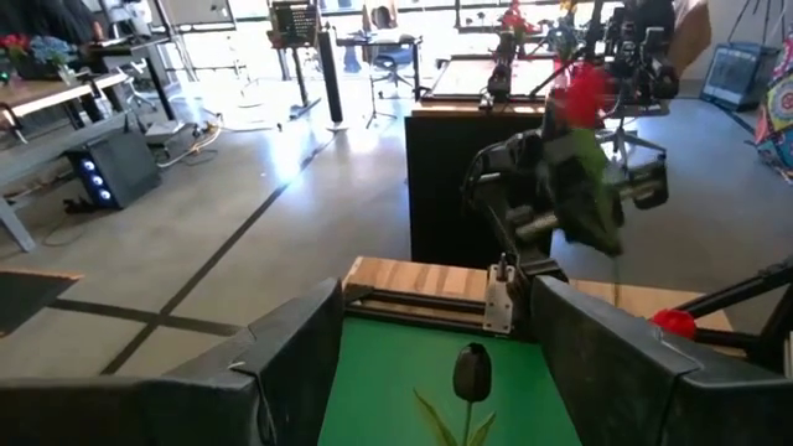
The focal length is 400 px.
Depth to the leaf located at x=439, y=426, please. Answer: 36.2 cm
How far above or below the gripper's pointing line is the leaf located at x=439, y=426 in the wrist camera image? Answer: down 23.8 cm
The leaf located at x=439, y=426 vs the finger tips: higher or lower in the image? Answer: lower
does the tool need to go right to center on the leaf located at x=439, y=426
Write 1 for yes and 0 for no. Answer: 1
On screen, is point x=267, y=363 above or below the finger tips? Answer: below
